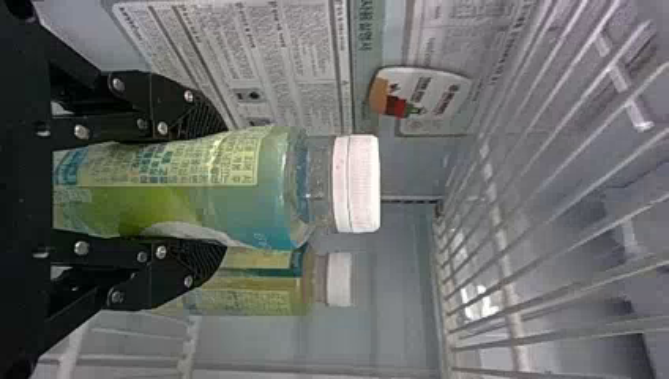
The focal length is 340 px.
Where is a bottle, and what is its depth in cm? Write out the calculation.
Pixel: (245, 187)
Endpoints: (216, 135), (216, 240)
Size in pixels = 240 - 135 = 105 px
True size ~ 4.4 cm
Distance from the camera = focal length * true size / size in pixels = 340 * 4.4 / 105 = 14.2 cm
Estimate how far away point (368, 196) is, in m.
0.134
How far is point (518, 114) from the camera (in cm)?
20.7
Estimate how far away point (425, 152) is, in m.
0.322
